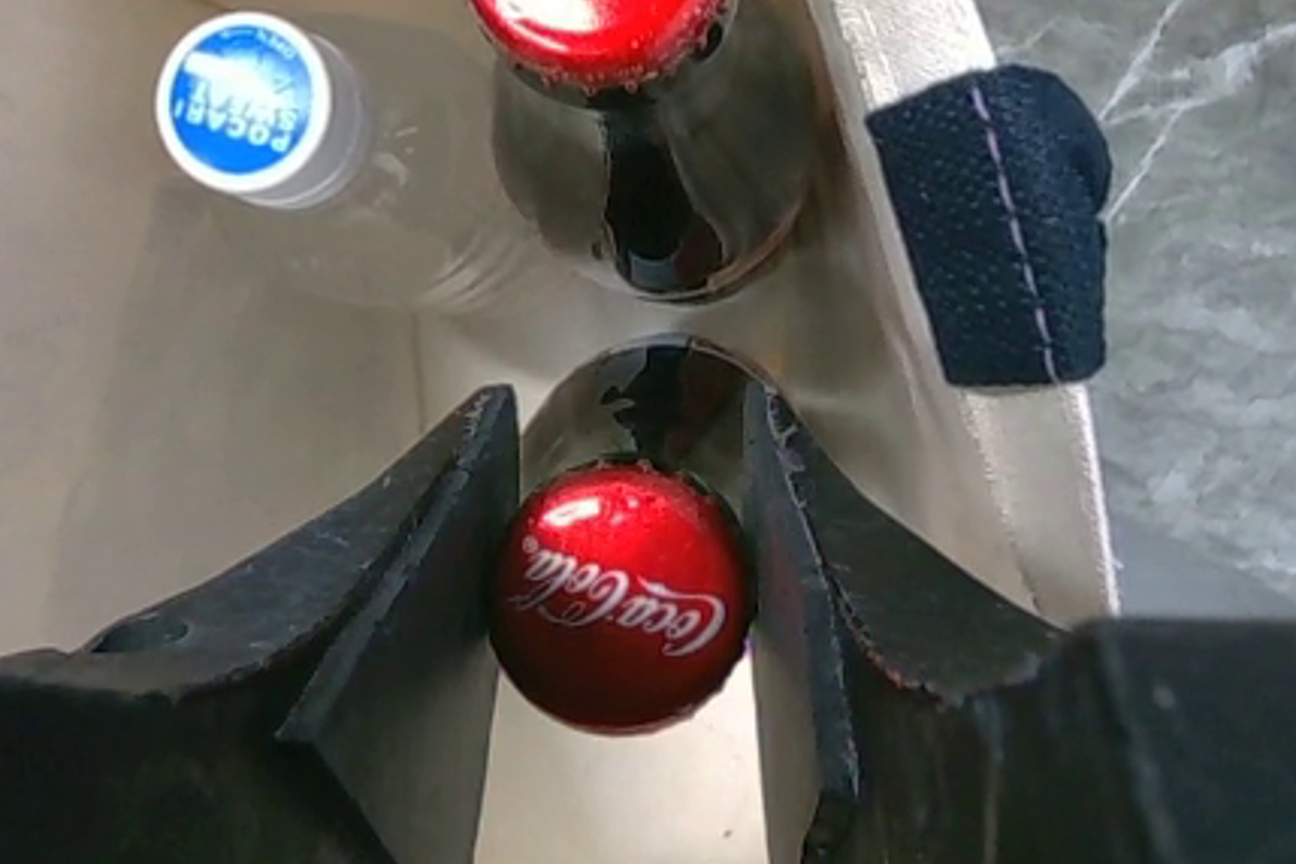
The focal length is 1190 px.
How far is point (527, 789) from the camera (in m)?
0.098
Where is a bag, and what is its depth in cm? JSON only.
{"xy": [19, 421], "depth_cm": 21.5}
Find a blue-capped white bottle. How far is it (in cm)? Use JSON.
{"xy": [339, 140], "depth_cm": 19.8}
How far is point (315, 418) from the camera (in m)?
0.339
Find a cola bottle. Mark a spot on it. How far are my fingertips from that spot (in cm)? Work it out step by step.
Where the fingertips would meet: pixel (627, 419), depth ≈ 14.9 cm
Cola bottle: pixel (623, 578), depth ≈ 11.1 cm
Ahead = object depth − fingertip depth = 11.1 − 14.9 = -3.8 cm
Right of the fingertips ≈ 0.1 cm
Down from the fingertips ≈ 1.0 cm
Total distance = √(ahead² + right² + down²) = √((-3.8)² + 0.1² + 1.0²) = 3.9 cm
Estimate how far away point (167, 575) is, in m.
0.274
